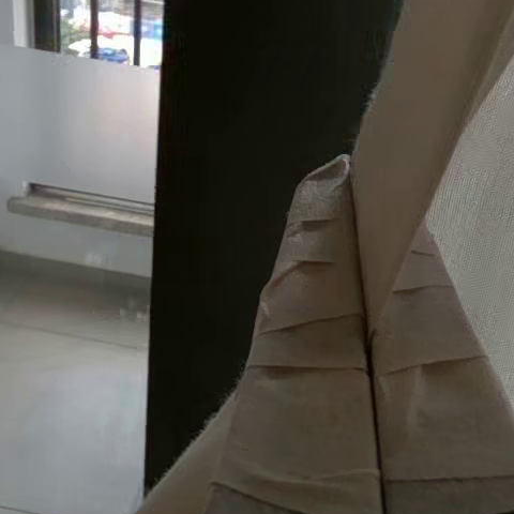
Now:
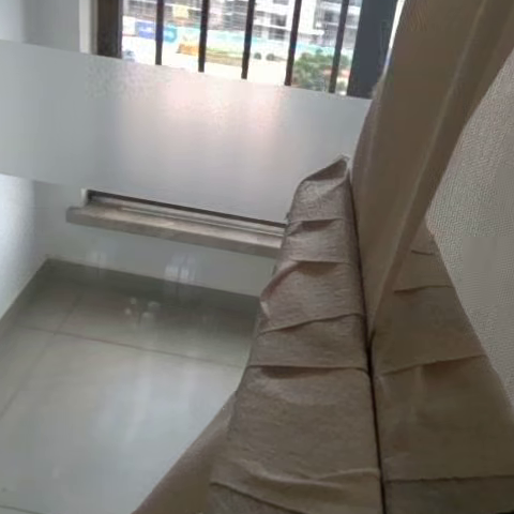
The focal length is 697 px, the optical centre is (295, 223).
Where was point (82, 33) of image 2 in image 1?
[17, 23]
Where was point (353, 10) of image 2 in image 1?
hidden
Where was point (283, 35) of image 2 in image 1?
hidden
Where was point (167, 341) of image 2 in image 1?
[106, 331]
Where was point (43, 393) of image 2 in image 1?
out of view
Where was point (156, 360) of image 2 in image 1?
[93, 349]
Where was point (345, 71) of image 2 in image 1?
hidden
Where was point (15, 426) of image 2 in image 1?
out of view
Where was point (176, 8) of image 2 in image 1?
out of view
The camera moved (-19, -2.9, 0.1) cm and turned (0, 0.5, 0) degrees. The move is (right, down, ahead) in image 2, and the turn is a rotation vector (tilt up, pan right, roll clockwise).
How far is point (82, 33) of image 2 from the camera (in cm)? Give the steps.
In image 1: (17, 23)
Lens distortion: small
With the camera's turn undone = (17, 23) rotated by (0, -0.5, 0) degrees = (10, 22)
Parallax in x = 10 - 82 = -72 px
Pixels from centre = 10 - 295 = -285 px
Depth = (focal length * move right - pixels from centre * move ahead) / parallax = (697 * (-19) - (-285) * 0.1) / (-72) = (-13243 - (-28.5)) / (-72) = -13214.5 / (-72) = 183.5 cm
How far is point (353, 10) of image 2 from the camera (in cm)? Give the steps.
In image 1: hidden, so can't triangulate
Depth by eye ~ 183.0 cm
